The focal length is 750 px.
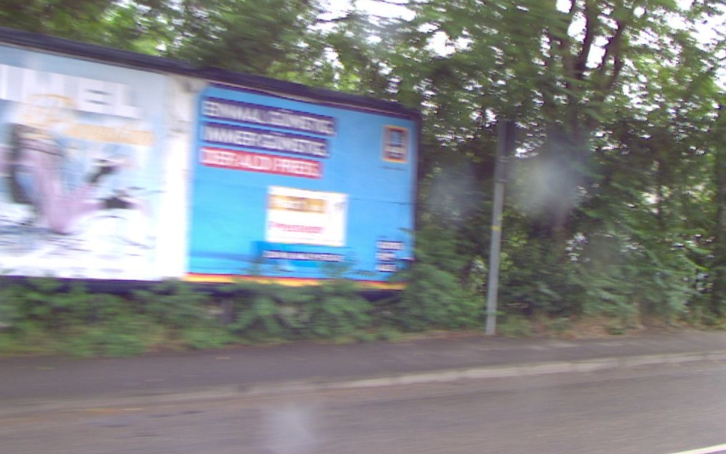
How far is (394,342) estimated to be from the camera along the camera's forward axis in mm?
10531

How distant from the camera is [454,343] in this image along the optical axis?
10763 mm

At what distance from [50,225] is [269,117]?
3.21m

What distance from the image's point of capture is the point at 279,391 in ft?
25.6

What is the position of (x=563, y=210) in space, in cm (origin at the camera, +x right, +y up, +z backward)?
(339, 26, -1314)

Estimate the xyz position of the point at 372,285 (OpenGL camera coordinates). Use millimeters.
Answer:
(129, -840, -11197)

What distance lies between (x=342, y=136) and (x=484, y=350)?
353 centimetres

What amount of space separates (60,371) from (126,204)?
2124 mm

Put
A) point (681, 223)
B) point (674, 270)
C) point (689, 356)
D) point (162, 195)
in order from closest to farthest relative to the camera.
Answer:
1. point (162, 195)
2. point (689, 356)
3. point (674, 270)
4. point (681, 223)

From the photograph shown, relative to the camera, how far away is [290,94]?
10255 millimetres

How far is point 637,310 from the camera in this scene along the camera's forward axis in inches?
565

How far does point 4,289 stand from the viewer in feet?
26.8

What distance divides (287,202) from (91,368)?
139 inches

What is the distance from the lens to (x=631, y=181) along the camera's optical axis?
12965 millimetres

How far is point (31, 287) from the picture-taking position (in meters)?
8.27

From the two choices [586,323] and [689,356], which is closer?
[689,356]

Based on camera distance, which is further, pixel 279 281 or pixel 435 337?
pixel 435 337

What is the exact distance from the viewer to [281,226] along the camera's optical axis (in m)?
10.3

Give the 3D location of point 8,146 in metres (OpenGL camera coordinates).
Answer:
(-4.02, 0.87, -8.25)

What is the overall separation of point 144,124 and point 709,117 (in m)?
10.9

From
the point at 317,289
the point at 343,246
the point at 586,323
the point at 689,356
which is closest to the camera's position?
the point at 317,289

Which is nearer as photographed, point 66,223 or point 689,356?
point 66,223

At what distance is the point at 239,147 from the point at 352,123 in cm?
185
